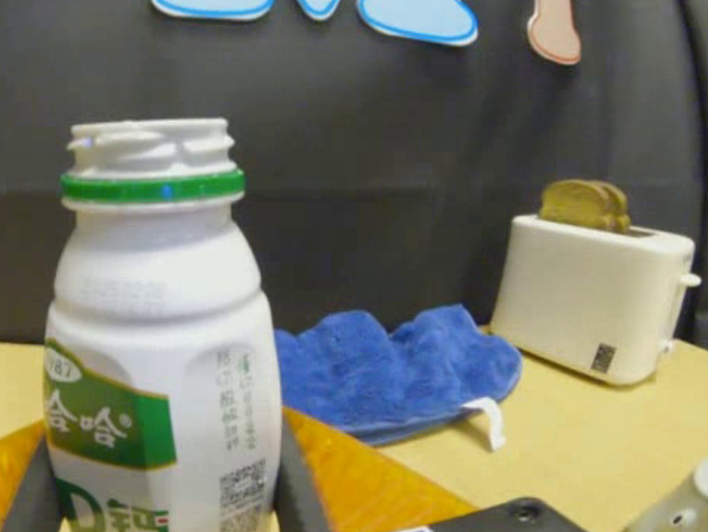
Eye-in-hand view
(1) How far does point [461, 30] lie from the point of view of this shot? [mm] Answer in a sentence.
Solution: The depth is 547 millimetres.
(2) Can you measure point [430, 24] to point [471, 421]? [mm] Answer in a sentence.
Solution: I get 472 millimetres.
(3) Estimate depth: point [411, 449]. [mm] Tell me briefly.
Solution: 376 millimetres from the camera.
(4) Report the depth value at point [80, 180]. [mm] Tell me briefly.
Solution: 81 millimetres or so.
